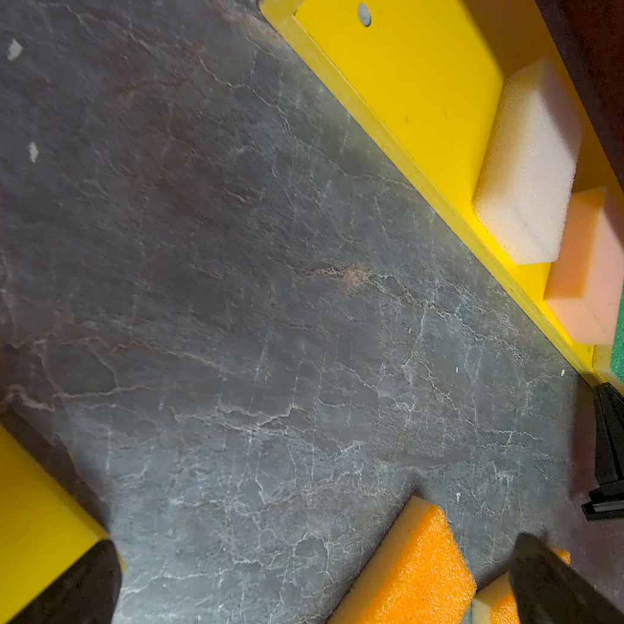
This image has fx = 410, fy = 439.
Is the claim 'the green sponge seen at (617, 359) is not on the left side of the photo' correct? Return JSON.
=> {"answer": "yes"}
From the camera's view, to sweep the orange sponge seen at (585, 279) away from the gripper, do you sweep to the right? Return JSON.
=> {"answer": "yes"}
